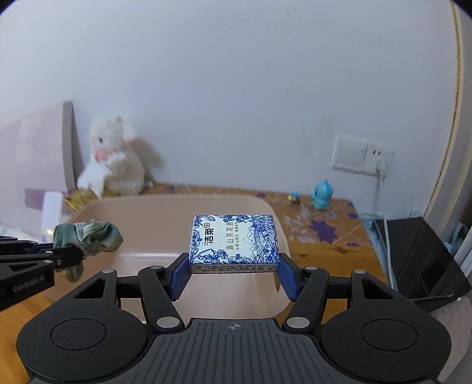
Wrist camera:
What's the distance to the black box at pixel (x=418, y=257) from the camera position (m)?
About 0.40 m
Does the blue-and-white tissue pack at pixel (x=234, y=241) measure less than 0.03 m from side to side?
Nope
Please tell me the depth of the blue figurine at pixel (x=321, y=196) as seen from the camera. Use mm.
About 495 mm
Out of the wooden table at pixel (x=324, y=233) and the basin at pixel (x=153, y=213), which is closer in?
The basin
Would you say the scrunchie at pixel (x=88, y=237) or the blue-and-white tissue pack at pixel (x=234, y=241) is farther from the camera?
The scrunchie
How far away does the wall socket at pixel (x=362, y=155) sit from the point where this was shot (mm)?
About 481 mm
